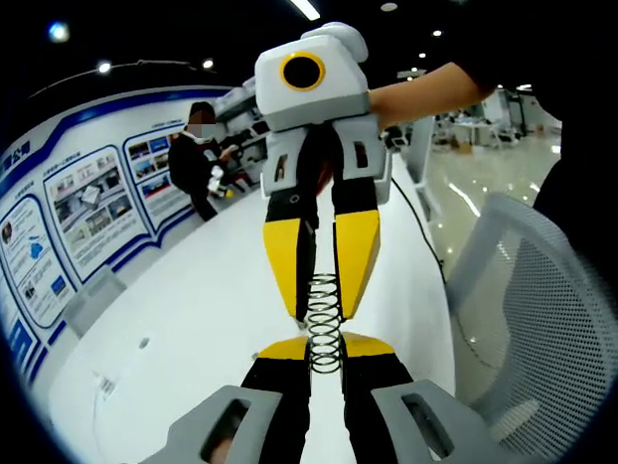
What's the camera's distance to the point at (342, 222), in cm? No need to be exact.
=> 10 cm
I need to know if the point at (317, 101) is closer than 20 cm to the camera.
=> Yes
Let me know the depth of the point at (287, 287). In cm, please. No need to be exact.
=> 9 cm
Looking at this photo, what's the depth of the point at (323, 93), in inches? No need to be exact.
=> 5 in
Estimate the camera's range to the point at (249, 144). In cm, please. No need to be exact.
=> 236 cm
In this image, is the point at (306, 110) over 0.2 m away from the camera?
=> No
